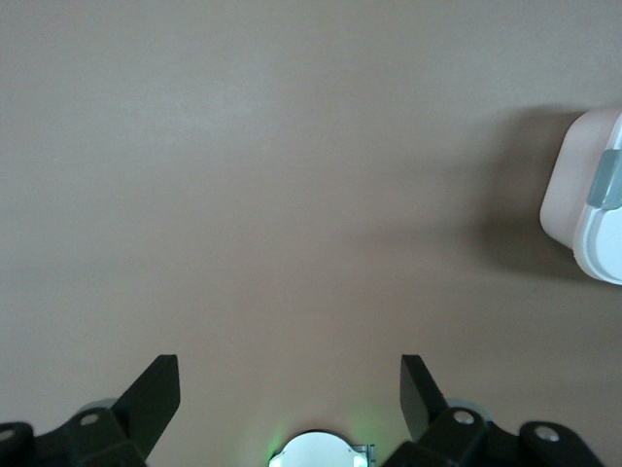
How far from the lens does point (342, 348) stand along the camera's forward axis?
0.646 meters

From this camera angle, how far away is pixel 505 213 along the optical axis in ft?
1.890

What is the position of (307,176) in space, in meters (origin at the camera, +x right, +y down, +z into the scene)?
(-0.010, -0.093, 0.577)

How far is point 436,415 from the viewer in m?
0.112

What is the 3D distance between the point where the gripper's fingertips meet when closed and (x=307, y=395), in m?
0.556

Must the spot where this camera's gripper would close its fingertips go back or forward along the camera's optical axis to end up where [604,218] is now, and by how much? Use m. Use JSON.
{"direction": "forward", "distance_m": 0.260}

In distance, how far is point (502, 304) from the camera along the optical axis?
612 millimetres

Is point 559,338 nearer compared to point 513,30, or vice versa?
point 513,30

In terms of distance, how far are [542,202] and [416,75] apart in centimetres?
27.0

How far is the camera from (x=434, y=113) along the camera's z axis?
0.543 meters

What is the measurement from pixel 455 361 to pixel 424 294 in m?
0.137

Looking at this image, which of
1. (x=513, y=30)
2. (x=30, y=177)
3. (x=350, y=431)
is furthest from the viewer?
(x=350, y=431)

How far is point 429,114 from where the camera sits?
544mm

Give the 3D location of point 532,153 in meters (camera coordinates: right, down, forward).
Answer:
(0.321, -0.124, 0.549)

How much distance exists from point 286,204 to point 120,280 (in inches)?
12.43

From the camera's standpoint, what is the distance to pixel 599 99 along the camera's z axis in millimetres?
525

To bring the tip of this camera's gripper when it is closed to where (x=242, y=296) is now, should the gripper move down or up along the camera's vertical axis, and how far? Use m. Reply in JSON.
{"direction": "down", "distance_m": 0.036}

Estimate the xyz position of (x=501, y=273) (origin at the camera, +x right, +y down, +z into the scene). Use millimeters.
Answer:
(299, 58, 599)

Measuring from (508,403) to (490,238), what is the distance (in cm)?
30.3

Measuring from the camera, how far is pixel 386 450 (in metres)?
0.694

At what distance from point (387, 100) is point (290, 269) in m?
0.298

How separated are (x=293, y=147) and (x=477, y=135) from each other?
272 mm

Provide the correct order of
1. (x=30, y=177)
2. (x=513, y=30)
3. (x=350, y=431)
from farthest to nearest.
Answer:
(x=350, y=431), (x=30, y=177), (x=513, y=30)

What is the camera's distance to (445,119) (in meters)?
0.544

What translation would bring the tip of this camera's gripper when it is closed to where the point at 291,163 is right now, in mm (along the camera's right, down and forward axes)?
(-24, -174, 409)

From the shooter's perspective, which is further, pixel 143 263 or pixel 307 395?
pixel 307 395

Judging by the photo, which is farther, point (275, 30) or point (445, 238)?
point (445, 238)
